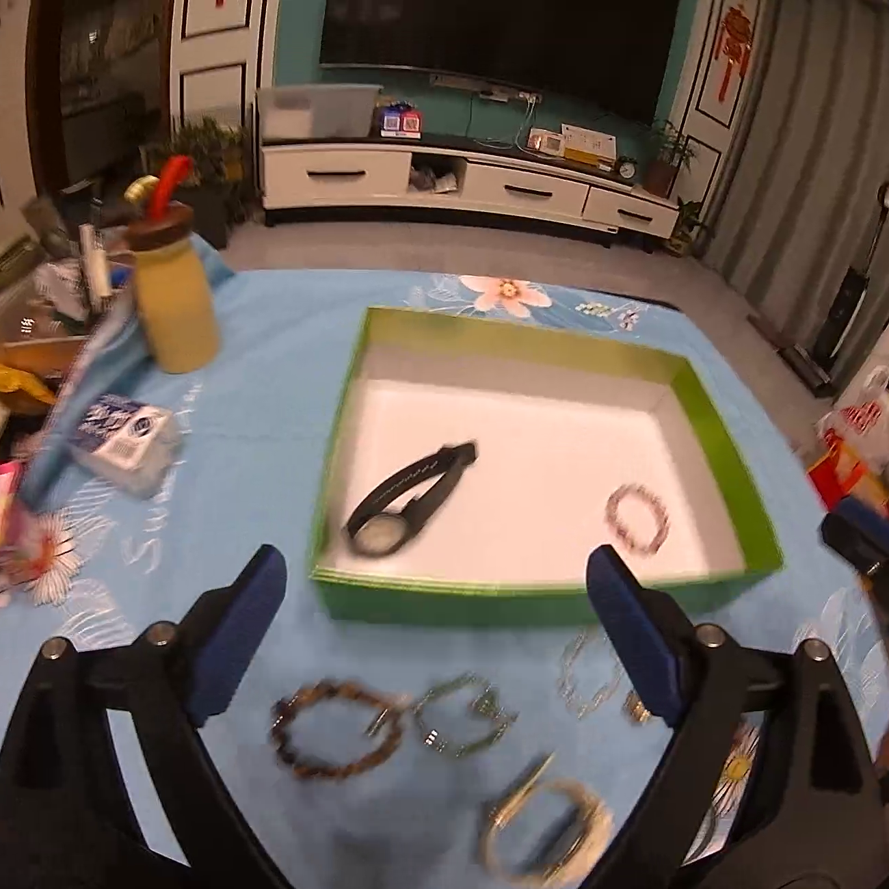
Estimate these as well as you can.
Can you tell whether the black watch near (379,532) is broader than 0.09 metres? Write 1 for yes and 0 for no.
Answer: 0
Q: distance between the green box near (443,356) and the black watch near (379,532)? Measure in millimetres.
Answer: Best guess: 155 millimetres.
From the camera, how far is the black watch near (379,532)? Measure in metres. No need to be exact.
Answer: Maybe 0.23 metres.
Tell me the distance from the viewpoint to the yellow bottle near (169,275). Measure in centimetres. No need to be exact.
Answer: Approximately 27 centimetres.
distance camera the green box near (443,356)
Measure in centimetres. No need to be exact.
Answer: Roughly 32 centimetres from the viewpoint.
